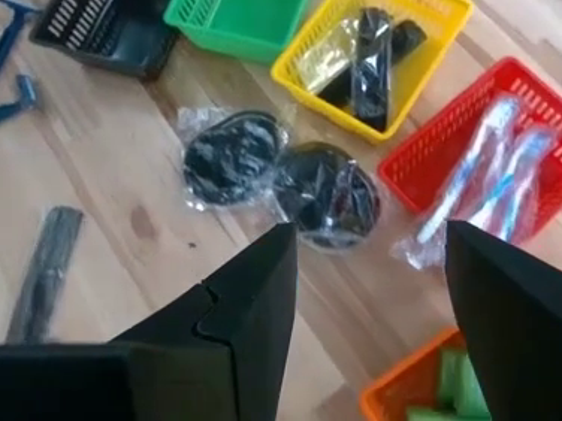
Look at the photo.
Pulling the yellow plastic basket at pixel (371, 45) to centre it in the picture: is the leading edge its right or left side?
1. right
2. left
2.
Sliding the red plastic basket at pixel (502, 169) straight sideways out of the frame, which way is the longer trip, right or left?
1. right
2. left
2.
